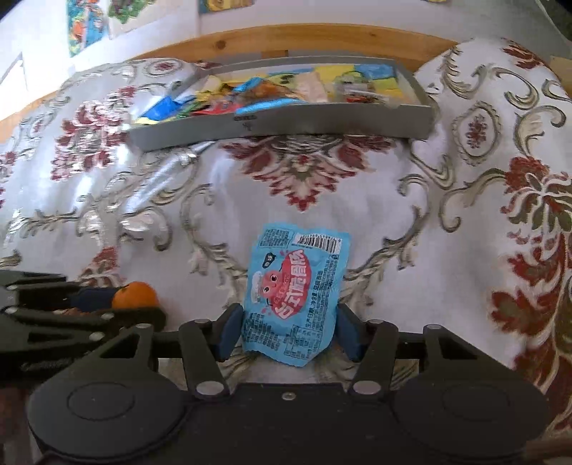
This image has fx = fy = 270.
the depth at point <315, 207> (mm)?
=> 203
the depth at the tray seen at <286, 125> (mm)?
=> 244
the depth at the wooden rail seen at <286, 39> (mm)?
=> 376
the depth at the light blue snack packet seen at <296, 290> (mm)?
=> 141
the depth at point <437, 202> (mm)?
=> 187
the depth at point <189, 155> (mm)?
=> 260
Can you tell me whether point <302, 131> or point <411, 443> is closer to the camera?
=> point <411, 443>
Where along the depth axis is point <331, 102>, counting from the camera (mm)?
=> 218
